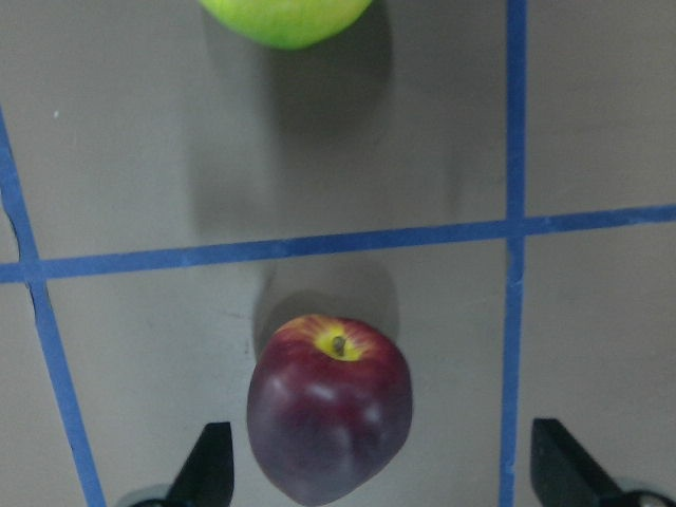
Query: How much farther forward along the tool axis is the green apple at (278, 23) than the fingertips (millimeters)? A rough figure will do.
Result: 30 mm
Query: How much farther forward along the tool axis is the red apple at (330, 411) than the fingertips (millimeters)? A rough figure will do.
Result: 31 mm
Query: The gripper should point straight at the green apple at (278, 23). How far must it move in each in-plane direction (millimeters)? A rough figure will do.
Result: left 35 mm, up 138 mm
